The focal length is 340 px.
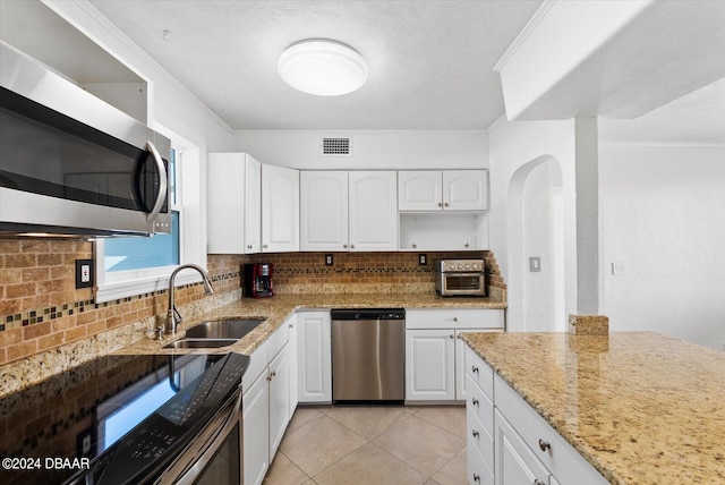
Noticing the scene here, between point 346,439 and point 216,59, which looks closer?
point 216,59

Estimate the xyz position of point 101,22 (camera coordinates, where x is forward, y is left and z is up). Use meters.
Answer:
(1.55, 1.20, 1.01)

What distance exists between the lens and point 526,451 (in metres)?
1.14

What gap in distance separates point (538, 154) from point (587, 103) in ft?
2.21

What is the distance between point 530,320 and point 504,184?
3.97ft

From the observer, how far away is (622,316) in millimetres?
3486

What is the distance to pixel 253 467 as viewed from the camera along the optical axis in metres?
1.71

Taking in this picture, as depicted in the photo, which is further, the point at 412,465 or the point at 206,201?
the point at 206,201

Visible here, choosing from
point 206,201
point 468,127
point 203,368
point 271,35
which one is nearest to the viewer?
point 203,368

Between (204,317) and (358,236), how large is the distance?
57.7 inches

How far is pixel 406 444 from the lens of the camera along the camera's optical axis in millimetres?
2340

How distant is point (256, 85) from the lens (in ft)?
7.43

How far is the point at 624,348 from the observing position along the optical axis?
156 centimetres

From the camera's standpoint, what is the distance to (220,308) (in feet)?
8.78

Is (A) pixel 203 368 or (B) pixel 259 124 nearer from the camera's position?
(A) pixel 203 368

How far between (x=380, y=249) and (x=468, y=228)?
979 millimetres

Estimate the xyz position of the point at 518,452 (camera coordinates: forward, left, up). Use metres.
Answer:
(1.21, -0.56, -0.75)

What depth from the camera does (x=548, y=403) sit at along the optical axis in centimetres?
103

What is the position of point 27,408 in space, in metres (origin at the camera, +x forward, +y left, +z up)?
(1.03, 1.02, -0.50)

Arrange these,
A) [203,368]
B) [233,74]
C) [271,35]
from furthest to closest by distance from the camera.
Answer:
[233,74]
[271,35]
[203,368]

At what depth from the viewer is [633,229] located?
3.47 meters

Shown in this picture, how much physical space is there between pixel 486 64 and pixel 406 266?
1.97m

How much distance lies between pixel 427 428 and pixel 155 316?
6.68ft
